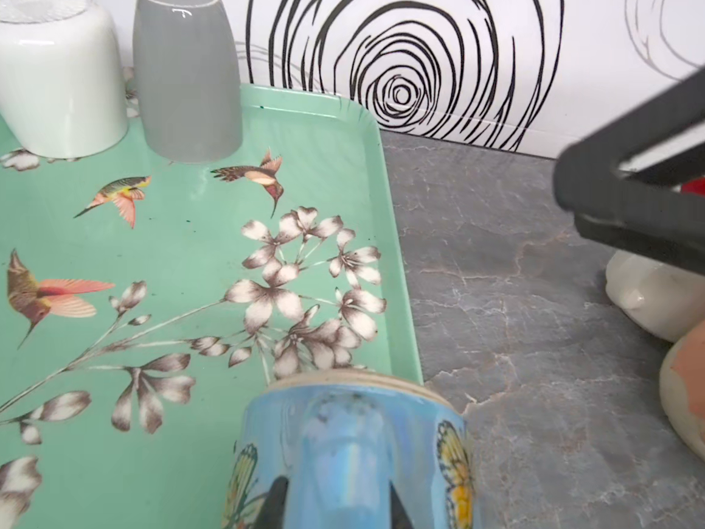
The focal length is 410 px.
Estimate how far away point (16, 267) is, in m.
0.24
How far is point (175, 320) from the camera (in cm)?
23.6
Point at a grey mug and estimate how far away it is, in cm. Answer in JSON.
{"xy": [185, 42], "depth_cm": 27.7}
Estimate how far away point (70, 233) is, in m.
0.27
